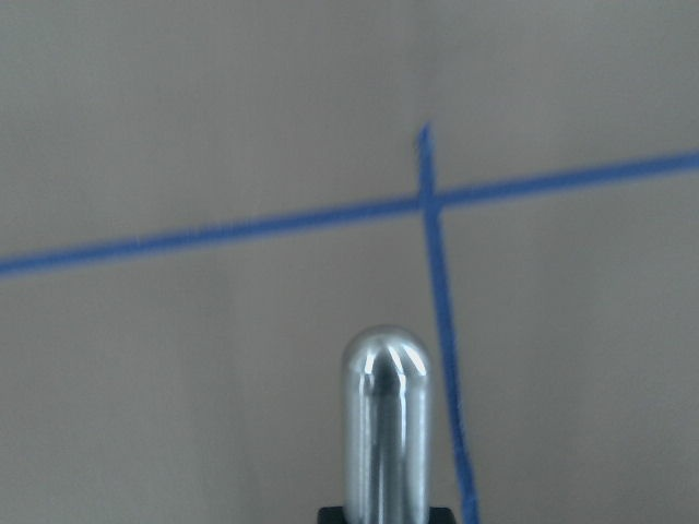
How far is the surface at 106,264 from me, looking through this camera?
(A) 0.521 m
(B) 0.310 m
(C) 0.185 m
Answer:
(B)
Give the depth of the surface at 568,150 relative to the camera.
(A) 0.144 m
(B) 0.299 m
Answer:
(B)
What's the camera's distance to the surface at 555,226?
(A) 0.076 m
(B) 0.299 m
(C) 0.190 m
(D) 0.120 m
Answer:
(B)
